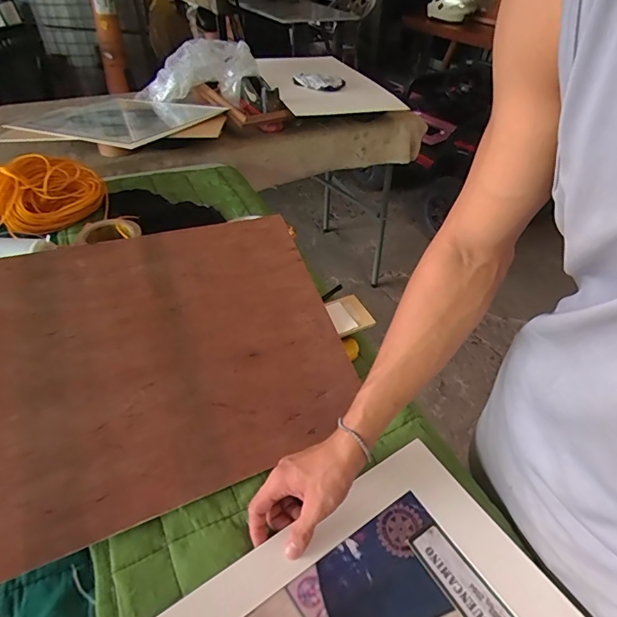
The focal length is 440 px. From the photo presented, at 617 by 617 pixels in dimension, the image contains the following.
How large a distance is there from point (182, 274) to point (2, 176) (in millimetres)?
480

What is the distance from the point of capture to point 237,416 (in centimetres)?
53.3

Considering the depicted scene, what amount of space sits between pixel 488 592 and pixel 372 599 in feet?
0.360

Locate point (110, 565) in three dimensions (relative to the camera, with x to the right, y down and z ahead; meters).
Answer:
(-0.187, 0.241, 0.451)

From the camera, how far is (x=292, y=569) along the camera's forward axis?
44.4cm

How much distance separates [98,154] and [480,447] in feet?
3.411

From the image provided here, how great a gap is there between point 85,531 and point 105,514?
0.068 ft

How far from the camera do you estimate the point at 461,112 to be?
2.187 meters

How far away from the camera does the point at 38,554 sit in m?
0.434

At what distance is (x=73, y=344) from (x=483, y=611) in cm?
50.8

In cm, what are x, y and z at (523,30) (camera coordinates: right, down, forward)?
(11.7, -15.1, 22.0)

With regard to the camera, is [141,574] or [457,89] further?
[457,89]

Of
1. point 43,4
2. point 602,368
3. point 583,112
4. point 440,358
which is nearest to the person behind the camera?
point 583,112

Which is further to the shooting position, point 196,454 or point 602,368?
point 196,454

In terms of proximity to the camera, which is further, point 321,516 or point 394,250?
point 394,250

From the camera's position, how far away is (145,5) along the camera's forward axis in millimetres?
2181

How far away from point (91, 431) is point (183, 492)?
118mm

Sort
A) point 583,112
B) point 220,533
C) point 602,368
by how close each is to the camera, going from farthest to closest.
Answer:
1. point 220,533
2. point 602,368
3. point 583,112

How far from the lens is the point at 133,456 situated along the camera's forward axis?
0.491m

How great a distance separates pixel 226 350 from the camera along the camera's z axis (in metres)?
0.571

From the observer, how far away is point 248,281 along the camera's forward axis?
0.636 m

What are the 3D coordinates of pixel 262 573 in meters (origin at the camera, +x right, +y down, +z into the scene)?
(-0.041, 0.246, 0.440)

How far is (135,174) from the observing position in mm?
1063
